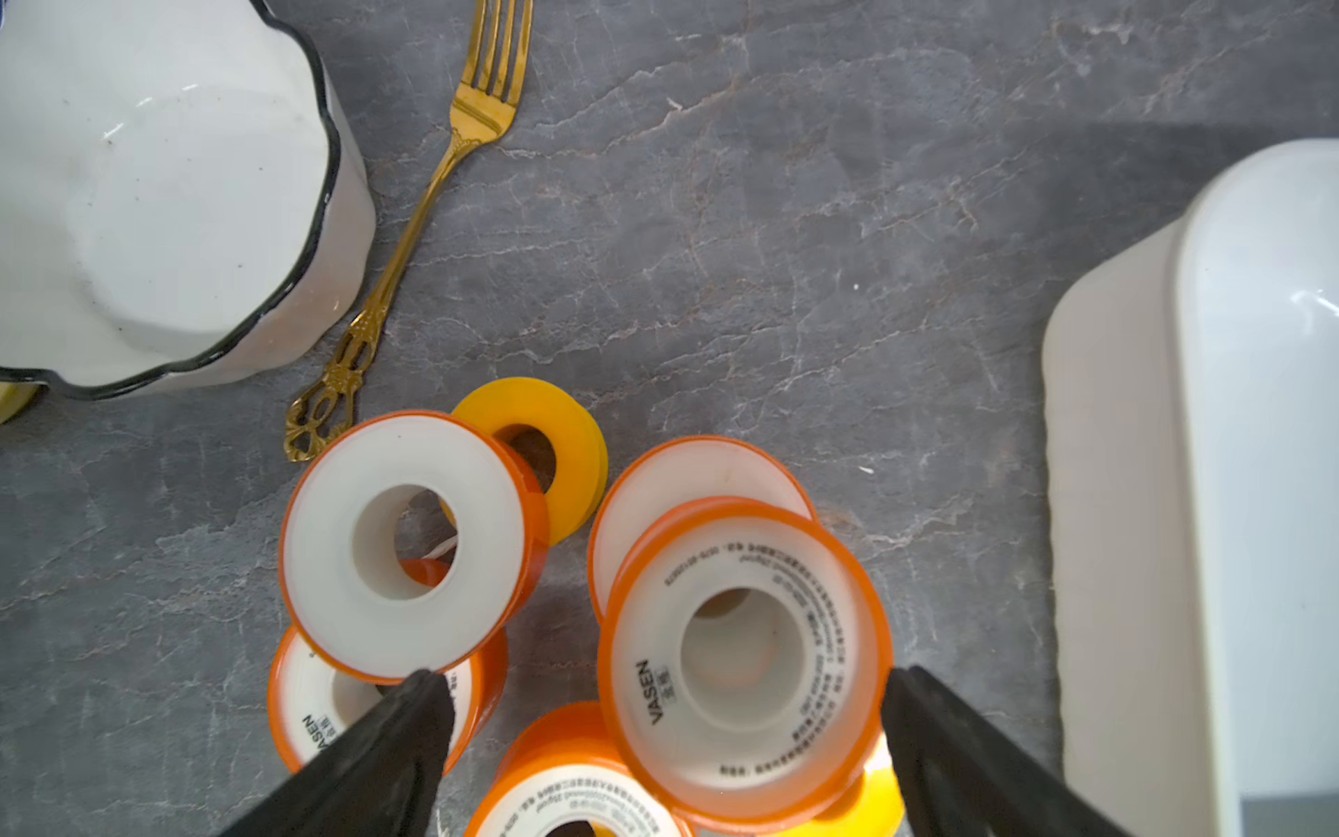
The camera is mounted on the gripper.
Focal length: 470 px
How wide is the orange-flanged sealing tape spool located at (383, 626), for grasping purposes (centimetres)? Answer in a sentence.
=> The physical width of the orange-flanged sealing tape spool located at (383, 626) comes out to 7.1cm.
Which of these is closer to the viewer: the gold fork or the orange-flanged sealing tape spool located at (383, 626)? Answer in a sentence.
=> The nearer to the camera, of the gold fork and the orange-flanged sealing tape spool located at (383, 626), is the orange-flanged sealing tape spool.
